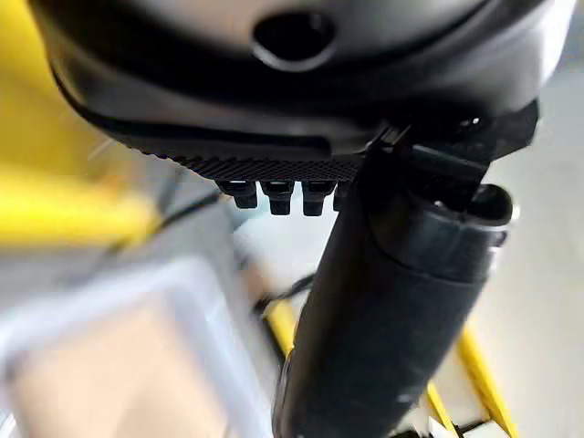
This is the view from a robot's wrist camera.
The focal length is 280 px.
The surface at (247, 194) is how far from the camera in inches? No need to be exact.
6 inches

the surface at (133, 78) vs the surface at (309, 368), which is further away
the surface at (309, 368)

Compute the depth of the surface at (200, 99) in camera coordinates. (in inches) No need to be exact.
2 inches

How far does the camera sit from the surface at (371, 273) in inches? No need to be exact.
2 inches

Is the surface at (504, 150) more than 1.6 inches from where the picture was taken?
yes

